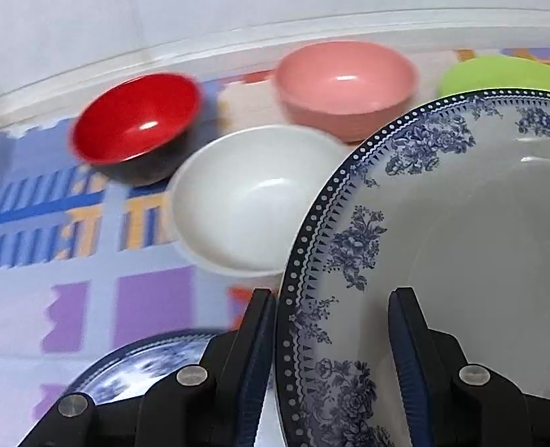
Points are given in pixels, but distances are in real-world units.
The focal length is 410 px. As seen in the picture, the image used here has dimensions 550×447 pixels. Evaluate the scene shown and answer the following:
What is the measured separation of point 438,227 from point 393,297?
0.042 metres

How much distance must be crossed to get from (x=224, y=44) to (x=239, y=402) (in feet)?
1.303

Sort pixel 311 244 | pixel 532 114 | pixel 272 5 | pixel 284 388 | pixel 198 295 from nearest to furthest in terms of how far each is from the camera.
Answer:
pixel 284 388, pixel 311 244, pixel 532 114, pixel 198 295, pixel 272 5

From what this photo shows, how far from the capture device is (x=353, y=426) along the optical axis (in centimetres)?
9.9

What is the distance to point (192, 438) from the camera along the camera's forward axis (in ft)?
0.228

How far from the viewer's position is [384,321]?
11.7 centimetres

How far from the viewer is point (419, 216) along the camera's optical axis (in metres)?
0.139

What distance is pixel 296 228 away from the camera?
11.46 inches

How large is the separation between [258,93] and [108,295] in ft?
0.782

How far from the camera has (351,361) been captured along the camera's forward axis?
0.108 meters

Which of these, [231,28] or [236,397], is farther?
[231,28]

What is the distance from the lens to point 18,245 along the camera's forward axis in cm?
31.8

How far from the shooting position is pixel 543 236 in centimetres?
13.6

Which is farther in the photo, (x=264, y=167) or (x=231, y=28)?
(x=231, y=28)

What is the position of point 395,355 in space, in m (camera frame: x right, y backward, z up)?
(0.031, -0.102, -0.036)

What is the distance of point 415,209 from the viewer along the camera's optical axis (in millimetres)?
139

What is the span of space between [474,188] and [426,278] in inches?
1.73

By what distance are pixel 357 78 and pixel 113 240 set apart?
0.262m

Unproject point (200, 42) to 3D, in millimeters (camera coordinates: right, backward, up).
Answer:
(-83, -397, 187)

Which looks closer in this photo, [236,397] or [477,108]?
[236,397]

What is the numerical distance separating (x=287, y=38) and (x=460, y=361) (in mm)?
392

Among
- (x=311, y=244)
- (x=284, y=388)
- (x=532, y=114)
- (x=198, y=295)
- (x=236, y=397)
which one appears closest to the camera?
(x=236, y=397)

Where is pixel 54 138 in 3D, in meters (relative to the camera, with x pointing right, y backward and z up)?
(-0.246, -0.397, 0.087)
